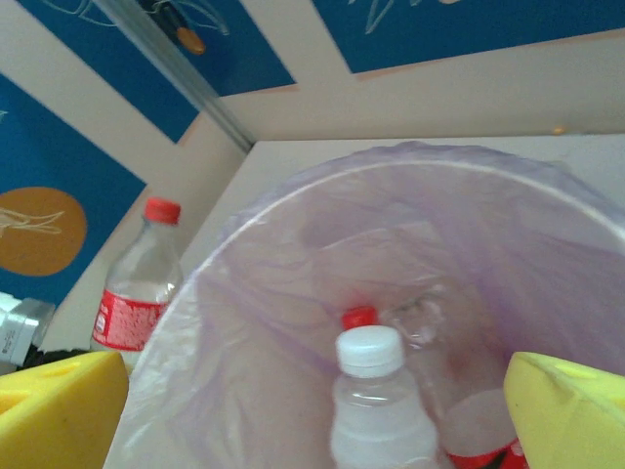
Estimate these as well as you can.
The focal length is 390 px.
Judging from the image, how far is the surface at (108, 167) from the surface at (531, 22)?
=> It comes to 28.8 inches.
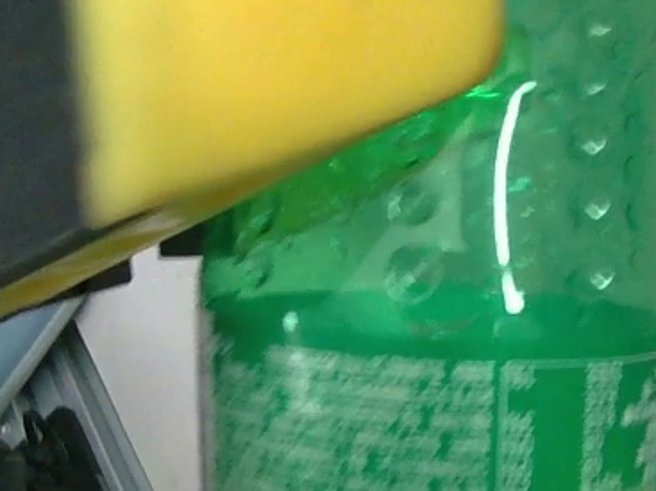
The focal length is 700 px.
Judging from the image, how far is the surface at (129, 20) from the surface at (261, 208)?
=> It comes to 1.1 inches.
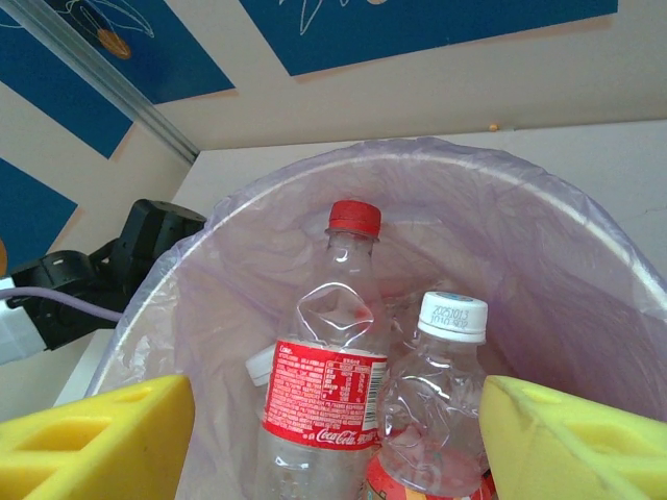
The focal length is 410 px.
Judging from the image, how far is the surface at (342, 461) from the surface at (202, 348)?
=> It comes to 4.5 inches.
